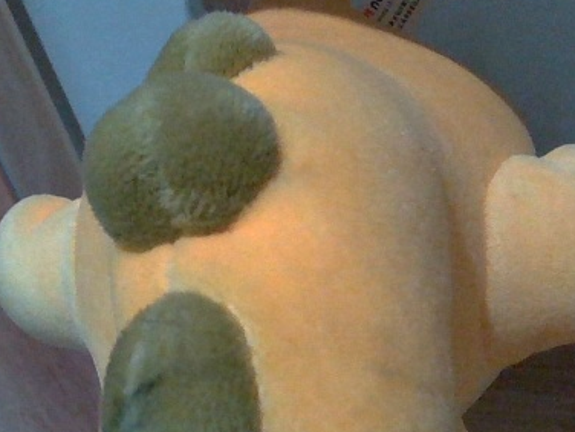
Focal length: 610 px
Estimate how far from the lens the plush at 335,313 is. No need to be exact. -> ~0.07 m
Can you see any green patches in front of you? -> Yes, I can see fuzzy green patches.
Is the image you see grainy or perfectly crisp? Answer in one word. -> Grainy
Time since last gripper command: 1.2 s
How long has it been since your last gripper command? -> It has been 1.2 s since my last gripper command.
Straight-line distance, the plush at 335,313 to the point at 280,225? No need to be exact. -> ~0.01 m
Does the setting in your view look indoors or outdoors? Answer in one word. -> Indoors
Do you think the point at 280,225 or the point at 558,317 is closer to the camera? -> the point at 280,225
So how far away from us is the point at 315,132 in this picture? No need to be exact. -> ~0.08 m
